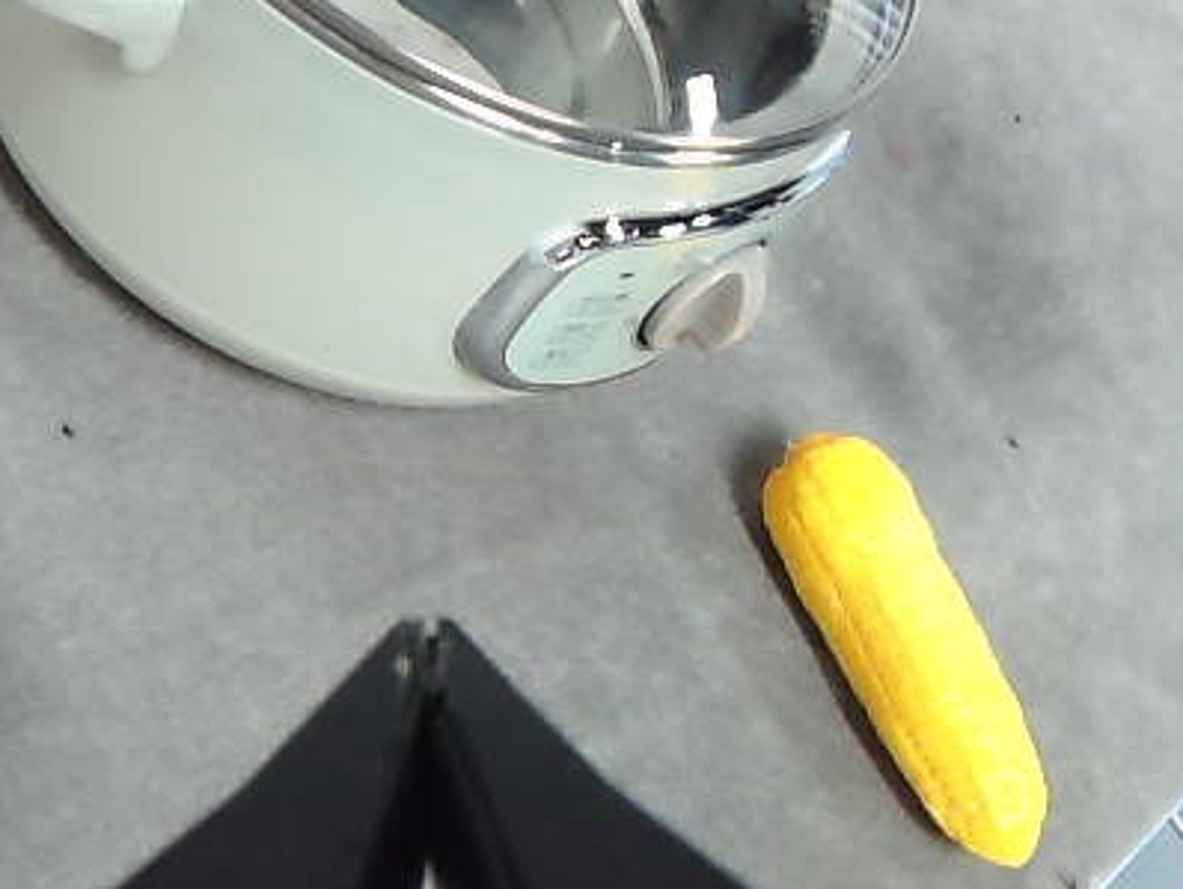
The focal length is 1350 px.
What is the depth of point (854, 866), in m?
0.39
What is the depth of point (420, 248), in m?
0.31
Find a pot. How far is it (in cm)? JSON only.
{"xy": [316, 185], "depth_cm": 30.1}
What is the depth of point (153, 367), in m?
0.38
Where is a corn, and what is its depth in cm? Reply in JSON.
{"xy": [905, 643], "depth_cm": 39.9}
